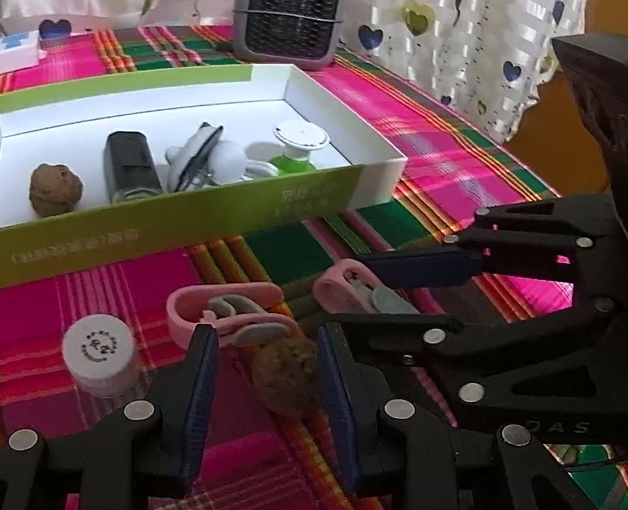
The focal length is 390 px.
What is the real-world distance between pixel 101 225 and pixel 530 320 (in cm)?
16.5

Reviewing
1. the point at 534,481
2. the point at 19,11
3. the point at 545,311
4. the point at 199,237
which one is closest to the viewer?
the point at 534,481

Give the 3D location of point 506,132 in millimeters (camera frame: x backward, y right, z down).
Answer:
(-882, 501, -303)

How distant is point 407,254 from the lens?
0.170 metres

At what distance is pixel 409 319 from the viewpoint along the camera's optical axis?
0.448 feet

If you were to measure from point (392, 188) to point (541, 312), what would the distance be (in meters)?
0.126

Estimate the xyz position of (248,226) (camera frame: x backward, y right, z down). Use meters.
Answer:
(-0.196, -0.033, -0.014)

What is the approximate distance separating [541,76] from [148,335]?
40.25 inches

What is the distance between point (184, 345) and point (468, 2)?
0.894 metres

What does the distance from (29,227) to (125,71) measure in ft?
0.885

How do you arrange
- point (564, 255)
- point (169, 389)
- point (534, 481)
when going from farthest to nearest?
point (564, 255) → point (169, 389) → point (534, 481)

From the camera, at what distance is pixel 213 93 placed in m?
0.279

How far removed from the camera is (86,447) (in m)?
0.064

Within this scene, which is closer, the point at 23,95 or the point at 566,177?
the point at 23,95

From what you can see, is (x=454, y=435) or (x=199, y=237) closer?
(x=454, y=435)

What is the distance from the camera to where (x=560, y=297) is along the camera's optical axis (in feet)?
0.758

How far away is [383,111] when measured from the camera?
368mm

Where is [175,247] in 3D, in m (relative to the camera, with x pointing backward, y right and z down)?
(-0.179, -0.066, -0.003)

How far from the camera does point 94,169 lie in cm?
20.4

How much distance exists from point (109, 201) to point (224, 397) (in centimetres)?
12.5

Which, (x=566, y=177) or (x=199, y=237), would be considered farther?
(x=566, y=177)

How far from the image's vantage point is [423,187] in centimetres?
27.8

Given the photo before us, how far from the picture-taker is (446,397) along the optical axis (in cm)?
11.2
